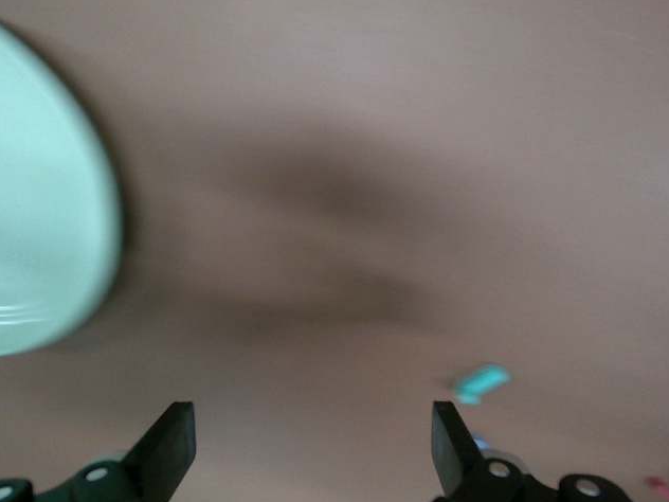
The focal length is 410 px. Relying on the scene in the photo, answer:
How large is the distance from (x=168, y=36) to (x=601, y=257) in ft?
0.906

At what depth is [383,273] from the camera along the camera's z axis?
0.254 meters

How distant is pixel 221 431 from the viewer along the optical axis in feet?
0.986

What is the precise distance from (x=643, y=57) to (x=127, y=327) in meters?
0.337

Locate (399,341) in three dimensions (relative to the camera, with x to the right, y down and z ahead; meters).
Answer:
(0.043, 0.060, 0.271)

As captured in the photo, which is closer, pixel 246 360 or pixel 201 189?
pixel 201 189

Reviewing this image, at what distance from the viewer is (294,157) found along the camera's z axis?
0.230 metres

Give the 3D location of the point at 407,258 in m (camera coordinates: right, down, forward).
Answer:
(0.044, 0.005, 0.250)

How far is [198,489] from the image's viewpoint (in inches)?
12.68

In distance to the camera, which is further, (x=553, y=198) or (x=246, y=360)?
(x=246, y=360)

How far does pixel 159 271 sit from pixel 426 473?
248 mm

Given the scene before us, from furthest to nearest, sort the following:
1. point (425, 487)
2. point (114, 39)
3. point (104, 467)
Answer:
1. point (425, 487)
2. point (114, 39)
3. point (104, 467)

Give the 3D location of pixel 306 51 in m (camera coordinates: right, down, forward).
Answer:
(-0.014, -0.102, 0.211)

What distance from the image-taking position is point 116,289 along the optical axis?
26.0 cm

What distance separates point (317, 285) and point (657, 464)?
0.299 meters

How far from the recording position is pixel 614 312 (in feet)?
0.860

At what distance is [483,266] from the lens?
251 mm

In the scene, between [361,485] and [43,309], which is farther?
[361,485]

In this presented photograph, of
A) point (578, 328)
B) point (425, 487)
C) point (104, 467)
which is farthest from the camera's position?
point (425, 487)

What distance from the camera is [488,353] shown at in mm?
274

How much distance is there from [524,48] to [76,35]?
22.8cm

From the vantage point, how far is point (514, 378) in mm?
281

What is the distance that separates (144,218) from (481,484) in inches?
8.71
